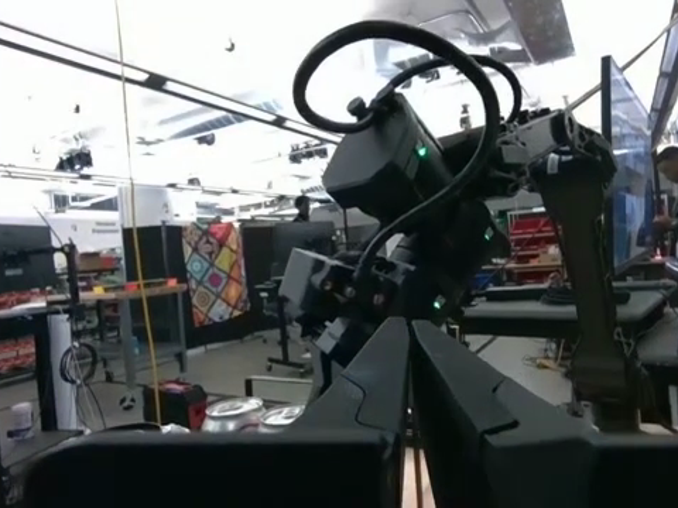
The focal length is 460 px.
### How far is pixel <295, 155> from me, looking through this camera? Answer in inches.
About 210.8 inches.

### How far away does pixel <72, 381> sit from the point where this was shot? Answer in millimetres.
The depth is 3143 millimetres.

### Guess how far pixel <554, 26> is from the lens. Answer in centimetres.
Approximately 331.9 centimetres.

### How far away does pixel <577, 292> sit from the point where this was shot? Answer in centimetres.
Around 54.9 centimetres.

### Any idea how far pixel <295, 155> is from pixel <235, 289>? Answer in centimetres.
Close to 168.2 centimetres.

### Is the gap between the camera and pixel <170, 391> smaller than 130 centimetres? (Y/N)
N

